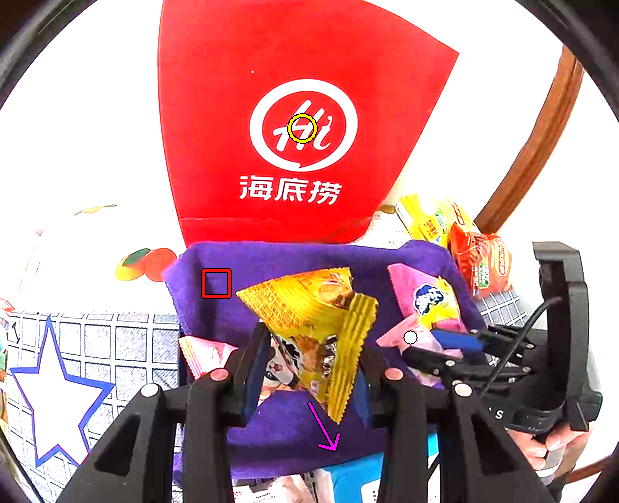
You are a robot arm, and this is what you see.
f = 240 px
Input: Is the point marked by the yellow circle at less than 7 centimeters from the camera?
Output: no
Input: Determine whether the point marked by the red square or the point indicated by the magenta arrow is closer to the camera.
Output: point indicated by the magenta arrow
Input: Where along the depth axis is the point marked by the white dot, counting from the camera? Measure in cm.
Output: 19.7
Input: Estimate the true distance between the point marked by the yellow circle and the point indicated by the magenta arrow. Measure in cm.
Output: 25.9
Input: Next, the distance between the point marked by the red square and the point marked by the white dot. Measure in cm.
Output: 19.2
